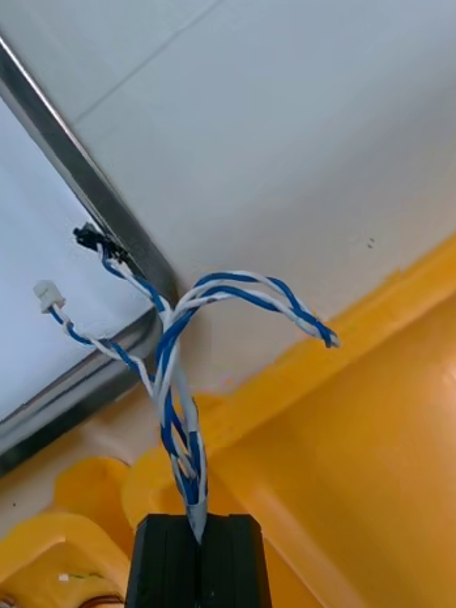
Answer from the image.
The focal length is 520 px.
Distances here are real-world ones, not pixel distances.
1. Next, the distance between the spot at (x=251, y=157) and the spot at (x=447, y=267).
Somewhere around 108mm.
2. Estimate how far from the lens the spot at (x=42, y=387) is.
Somewhere near 280mm.
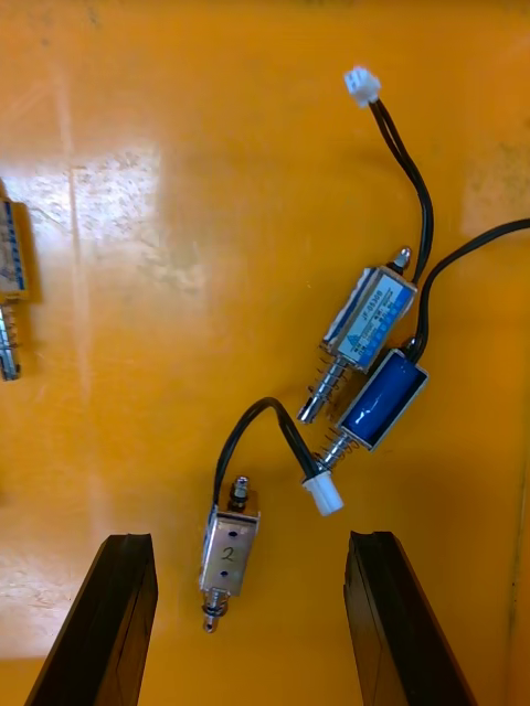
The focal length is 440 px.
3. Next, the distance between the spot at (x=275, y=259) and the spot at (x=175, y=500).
Somewhere around 87mm.
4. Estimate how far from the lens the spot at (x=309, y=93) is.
Somewhere near 131mm.
